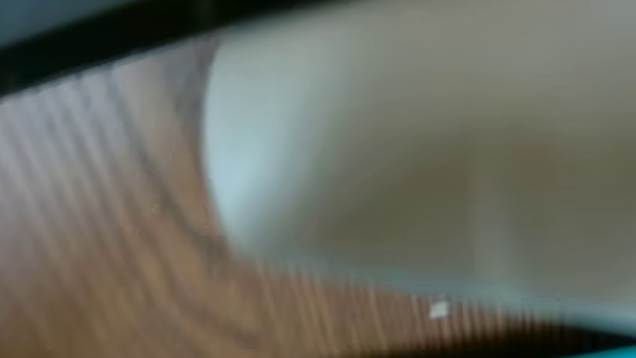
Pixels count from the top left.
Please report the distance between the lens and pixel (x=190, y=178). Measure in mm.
176 mm
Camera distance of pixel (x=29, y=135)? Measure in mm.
178 mm
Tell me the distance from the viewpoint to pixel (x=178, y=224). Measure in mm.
183 mm
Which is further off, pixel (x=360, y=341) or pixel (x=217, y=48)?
Pixel (x=360, y=341)
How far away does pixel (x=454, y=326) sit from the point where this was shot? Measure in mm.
185 mm
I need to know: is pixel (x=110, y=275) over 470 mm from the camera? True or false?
False
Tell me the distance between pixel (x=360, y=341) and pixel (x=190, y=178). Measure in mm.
78 mm
